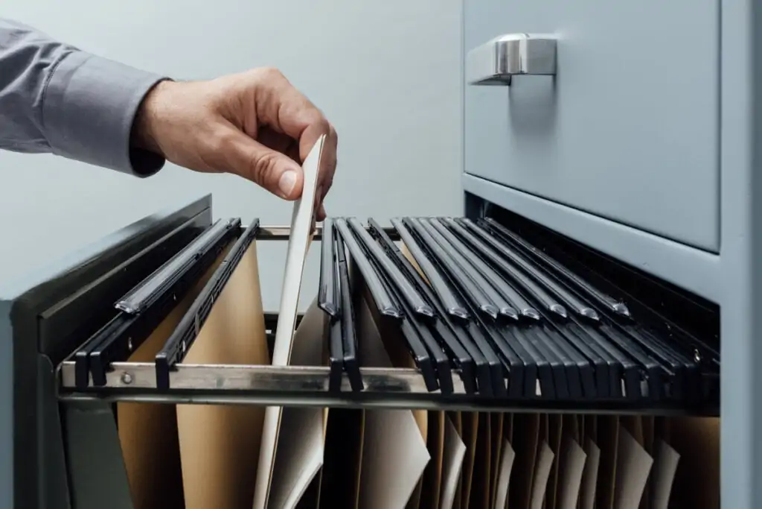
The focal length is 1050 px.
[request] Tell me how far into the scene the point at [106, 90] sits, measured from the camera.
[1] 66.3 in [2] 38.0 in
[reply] 2
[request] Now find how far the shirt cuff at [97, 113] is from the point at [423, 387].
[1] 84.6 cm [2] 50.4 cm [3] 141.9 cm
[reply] 2
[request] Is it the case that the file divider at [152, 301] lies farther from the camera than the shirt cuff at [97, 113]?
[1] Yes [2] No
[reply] 2
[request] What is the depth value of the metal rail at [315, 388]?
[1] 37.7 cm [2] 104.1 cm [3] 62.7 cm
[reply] 3
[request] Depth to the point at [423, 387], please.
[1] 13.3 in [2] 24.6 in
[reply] 2
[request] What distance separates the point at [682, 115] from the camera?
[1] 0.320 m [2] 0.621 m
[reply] 2
